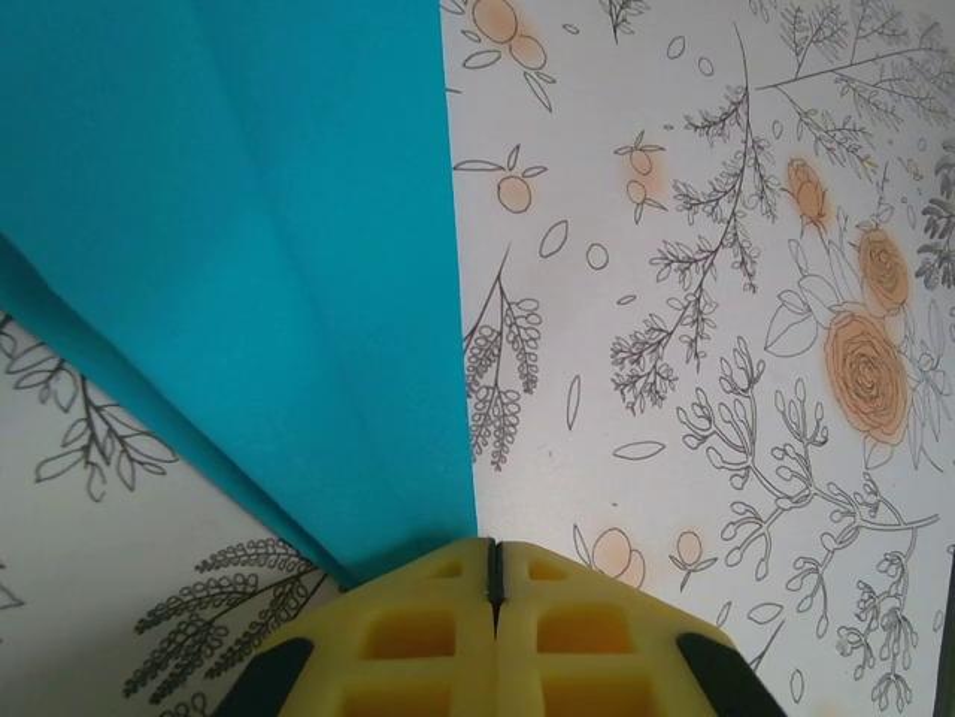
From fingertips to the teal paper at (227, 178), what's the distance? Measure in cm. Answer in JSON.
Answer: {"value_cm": 7.4}
